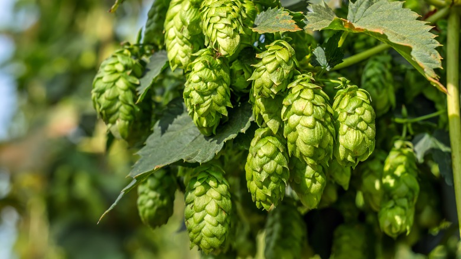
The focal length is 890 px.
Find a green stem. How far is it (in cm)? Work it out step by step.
Pixel: (419, 118)
Endpoints: (393, 120), (445, 111)
Size in pixels = sqrt((445 - 393)**2 + (120 - 111)**2) = 53 px
Physical size ~ 2.8 cm
Depth = focal length * physical size / size in pixels = 890 * 2.8 / 53 = 47.0 cm
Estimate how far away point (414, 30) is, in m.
0.41
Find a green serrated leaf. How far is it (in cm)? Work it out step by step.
Pixel: (187, 138)
Endpoints: (129, 174), (251, 115)
Size in pixels = sqrt((251 - 129)**2 + (174 - 115)**2) = 136 px
Physical size ~ 6.5 cm
Depth = focal length * physical size / size in pixels = 890 * 6.5 / 136 = 42.5 cm
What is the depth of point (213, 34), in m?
0.40
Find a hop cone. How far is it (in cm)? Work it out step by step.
Pixel: (399, 190)
Endpoints: (395, 237), (403, 141)
Size in pixels = sqrt((403 - 395)**2 + (237 - 141)**2) = 96 px
Physical size ~ 4.8 cm
Depth = focal length * physical size / size in pixels = 890 * 4.8 / 96 = 44.5 cm
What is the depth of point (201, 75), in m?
0.40
